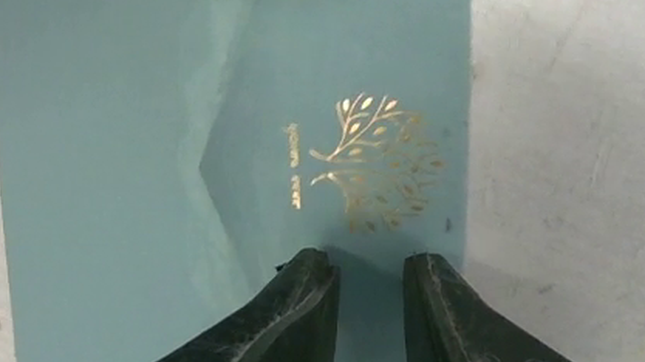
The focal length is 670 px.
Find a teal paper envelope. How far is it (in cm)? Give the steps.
Position in the image: (229, 95)
Edge pixels: (0, 184), (464, 184)
Apparent span = 464 - 0 = 464 px
Actual span ≈ 11.1 cm
Distance = focal length · actual span / apparent span = 670 · 11.1 / 464 = 16.0 cm
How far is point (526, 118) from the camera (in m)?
0.148
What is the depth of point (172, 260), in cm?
16.0
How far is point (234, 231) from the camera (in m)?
0.158
